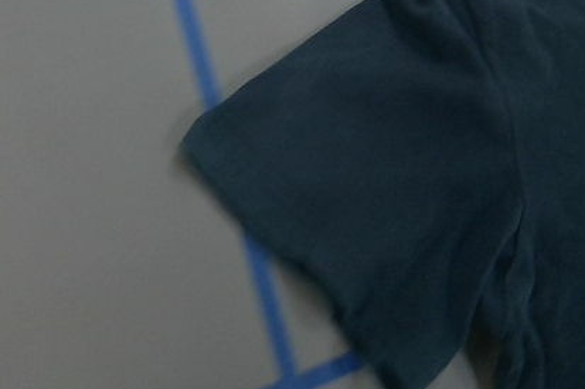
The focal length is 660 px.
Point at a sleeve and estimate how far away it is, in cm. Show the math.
Location: (360, 159)
Edges: (298, 47), (491, 265)
Size in the image = √((491 - 298)² + (265 - 47)²) = 291 px
True size ≈ 15.8 cm
Distance = focal length · true size / size in the image = 660 · 15.8 / 291 = 35.8 cm
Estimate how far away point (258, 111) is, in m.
0.349
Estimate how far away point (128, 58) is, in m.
0.343
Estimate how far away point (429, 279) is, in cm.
34.8
